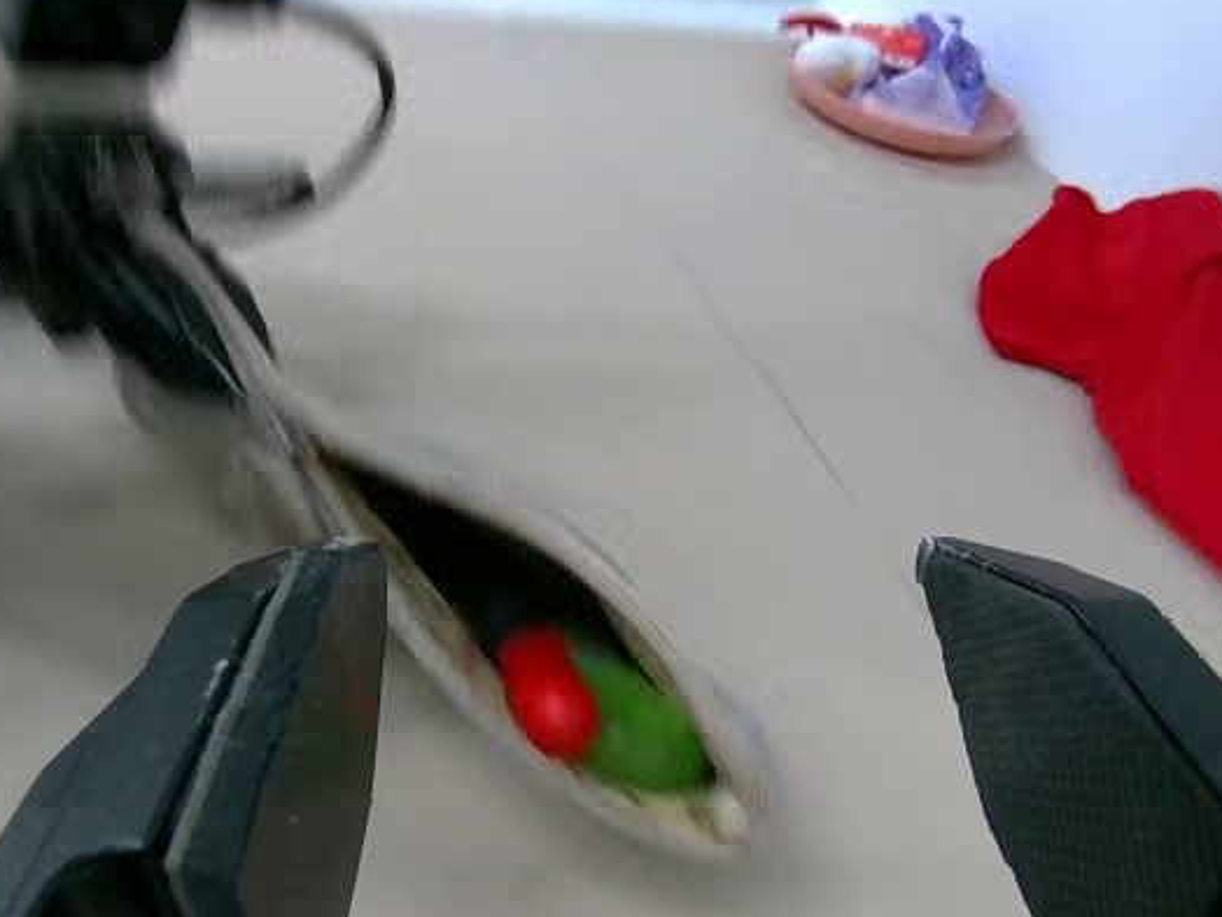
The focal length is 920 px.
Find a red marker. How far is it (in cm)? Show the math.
Pixel: (546, 694)
Edge pixels: (520, 632), (580, 761)
Apparent span = sqrt((580 - 520)^2 + (761 - 632)^2) = 142 px
Real span: about 3.9 cm
Distance = focal length * real span / apparent span = 920 * 3.9 / 142 = 25.3 cm
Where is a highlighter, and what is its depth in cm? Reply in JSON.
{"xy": [637, 736], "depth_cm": 23.6}
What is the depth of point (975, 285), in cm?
57.6
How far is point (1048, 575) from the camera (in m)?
0.082
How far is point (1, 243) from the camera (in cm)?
24.0
